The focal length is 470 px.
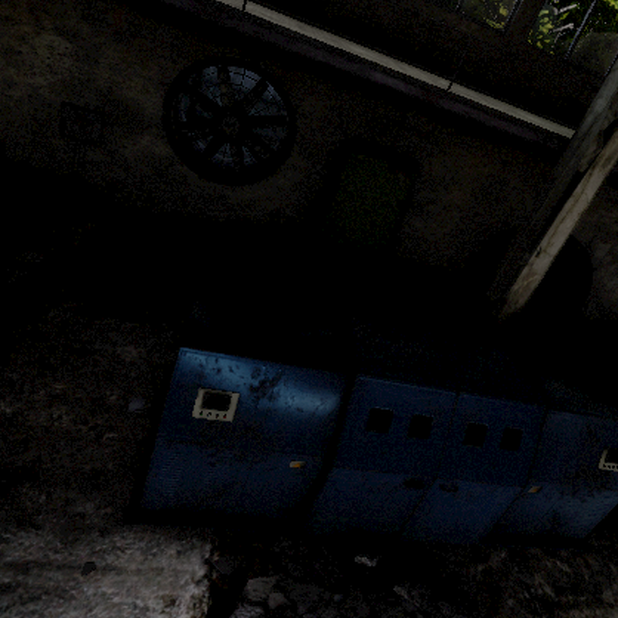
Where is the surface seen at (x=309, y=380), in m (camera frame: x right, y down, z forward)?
(0.04, 0.61, 4.32)

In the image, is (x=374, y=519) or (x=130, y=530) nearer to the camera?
(x=130, y=530)

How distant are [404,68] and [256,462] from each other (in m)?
5.02

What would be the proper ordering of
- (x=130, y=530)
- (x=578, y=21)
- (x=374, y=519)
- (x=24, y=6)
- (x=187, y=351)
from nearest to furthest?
1. (x=187, y=351)
2. (x=130, y=530)
3. (x=374, y=519)
4. (x=24, y=6)
5. (x=578, y=21)

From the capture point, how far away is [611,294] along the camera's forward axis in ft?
35.1

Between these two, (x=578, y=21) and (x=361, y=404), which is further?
(x=578, y=21)

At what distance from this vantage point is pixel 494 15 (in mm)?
15620

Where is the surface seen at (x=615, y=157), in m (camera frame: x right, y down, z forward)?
(3.99, -1.95, 5.49)

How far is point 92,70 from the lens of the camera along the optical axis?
750 centimetres

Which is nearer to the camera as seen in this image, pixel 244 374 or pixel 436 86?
pixel 244 374

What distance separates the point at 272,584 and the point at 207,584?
0.56 m

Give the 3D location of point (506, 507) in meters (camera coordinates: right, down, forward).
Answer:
(2.12, 2.08, 5.08)

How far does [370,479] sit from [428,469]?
563 mm

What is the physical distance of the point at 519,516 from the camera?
5396 mm

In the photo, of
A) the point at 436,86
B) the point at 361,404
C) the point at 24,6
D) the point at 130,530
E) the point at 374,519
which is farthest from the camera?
the point at 24,6

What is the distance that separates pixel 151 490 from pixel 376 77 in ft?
16.3

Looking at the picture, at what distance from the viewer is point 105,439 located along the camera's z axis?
5293mm

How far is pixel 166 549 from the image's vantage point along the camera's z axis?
4.64 meters

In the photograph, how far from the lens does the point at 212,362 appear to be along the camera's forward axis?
13.6 feet

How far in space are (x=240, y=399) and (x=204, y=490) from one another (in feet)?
3.32

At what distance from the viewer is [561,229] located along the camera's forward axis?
612cm

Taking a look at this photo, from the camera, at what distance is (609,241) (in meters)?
9.74

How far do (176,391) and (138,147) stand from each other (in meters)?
5.67
